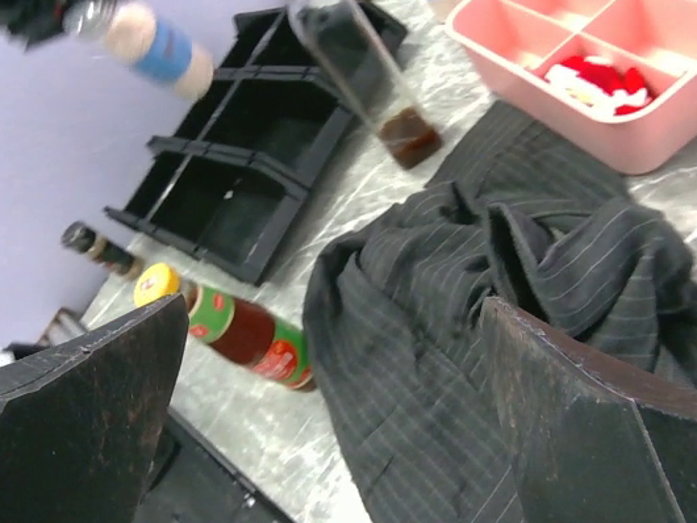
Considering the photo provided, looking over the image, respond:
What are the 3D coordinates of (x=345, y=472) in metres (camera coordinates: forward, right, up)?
(0.429, -0.003, -0.173)

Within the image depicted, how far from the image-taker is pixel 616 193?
0.395 metres

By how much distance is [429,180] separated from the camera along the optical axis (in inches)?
20.43

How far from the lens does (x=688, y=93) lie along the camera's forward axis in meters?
0.341

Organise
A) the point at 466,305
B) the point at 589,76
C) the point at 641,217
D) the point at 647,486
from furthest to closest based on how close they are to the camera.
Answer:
the point at 589,76 > the point at 466,305 > the point at 641,217 > the point at 647,486

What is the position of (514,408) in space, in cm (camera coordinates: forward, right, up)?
(11.8, 3.8, -3.3)

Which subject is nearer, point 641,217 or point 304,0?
point 641,217

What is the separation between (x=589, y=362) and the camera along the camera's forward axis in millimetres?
93

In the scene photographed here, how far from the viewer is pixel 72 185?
0.763 metres

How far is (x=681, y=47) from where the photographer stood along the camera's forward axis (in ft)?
1.385

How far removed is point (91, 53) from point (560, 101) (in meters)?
0.660

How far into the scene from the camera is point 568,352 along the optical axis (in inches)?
3.85

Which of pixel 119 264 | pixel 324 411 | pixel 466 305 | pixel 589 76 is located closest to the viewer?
pixel 466 305

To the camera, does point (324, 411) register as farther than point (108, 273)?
No

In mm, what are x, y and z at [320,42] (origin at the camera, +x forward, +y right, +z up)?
(423, -24, 182)

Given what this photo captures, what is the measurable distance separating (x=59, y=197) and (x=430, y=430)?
0.658 meters

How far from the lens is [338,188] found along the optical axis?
0.593m

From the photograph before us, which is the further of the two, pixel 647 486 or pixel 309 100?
pixel 309 100

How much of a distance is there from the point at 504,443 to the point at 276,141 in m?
0.494

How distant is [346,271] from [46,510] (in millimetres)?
376

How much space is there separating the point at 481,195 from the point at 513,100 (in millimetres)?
106

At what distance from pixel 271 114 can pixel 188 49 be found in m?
0.205

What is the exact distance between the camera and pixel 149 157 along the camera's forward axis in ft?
2.727
